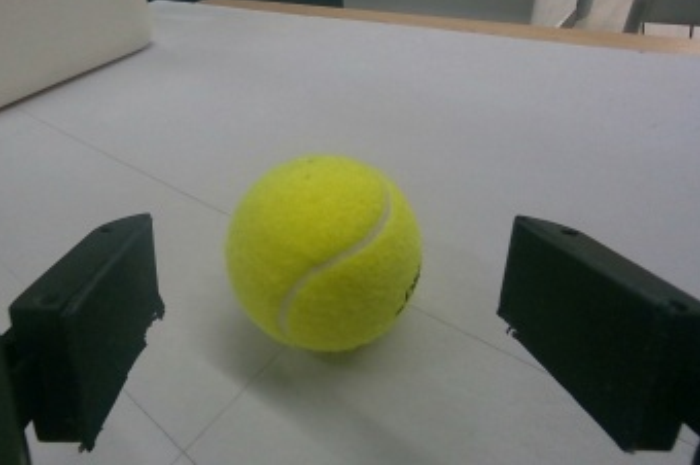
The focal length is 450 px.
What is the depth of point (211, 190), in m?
0.26
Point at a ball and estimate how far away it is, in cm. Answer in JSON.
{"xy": [324, 252], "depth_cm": 12.6}
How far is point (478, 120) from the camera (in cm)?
27.8
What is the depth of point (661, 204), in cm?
20.2
